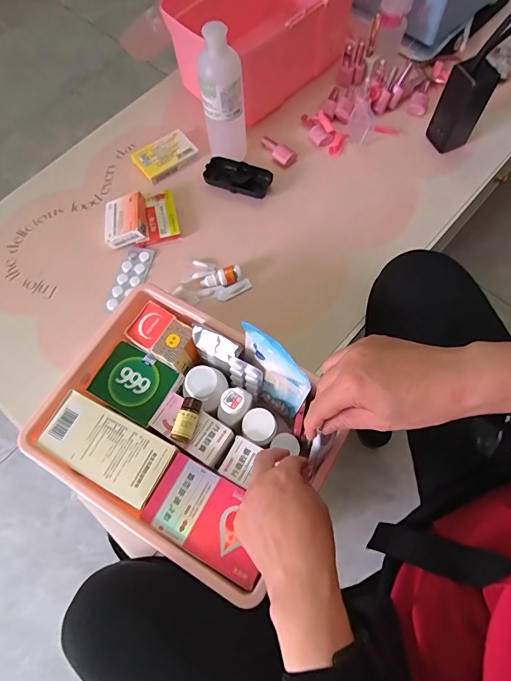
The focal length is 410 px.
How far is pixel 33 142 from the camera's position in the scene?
1.260 m

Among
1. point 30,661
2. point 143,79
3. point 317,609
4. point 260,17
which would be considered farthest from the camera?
point 143,79

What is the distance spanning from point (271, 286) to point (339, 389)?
1.091 feet

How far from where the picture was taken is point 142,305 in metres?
0.511

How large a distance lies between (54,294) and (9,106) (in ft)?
3.571

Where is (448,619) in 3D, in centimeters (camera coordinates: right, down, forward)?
(15.1, 21.9, 32.4)

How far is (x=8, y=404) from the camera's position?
1.866 ft

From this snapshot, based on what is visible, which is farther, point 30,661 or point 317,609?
point 30,661

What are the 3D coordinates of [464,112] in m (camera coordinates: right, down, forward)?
(0.323, -0.352, 0.639)

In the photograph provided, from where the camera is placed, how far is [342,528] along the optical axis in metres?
0.826

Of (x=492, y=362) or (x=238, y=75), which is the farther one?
(x=238, y=75)

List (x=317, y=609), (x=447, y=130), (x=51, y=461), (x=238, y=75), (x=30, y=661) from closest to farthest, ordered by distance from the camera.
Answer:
(x=317, y=609) < (x=51, y=461) < (x=238, y=75) < (x=447, y=130) < (x=30, y=661)

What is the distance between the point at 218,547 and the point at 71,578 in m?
0.557

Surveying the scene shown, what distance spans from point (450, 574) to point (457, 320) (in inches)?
11.15

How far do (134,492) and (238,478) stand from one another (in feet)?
0.355

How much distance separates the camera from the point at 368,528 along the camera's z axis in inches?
32.12

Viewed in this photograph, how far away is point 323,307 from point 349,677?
456 millimetres

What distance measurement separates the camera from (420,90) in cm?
76.9

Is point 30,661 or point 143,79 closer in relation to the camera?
point 30,661

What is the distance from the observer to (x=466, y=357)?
31.0 cm

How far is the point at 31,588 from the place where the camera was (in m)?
0.798

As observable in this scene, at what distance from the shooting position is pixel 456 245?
0.974 metres

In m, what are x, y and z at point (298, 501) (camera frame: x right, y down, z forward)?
(0.036, 0.135, 0.346)
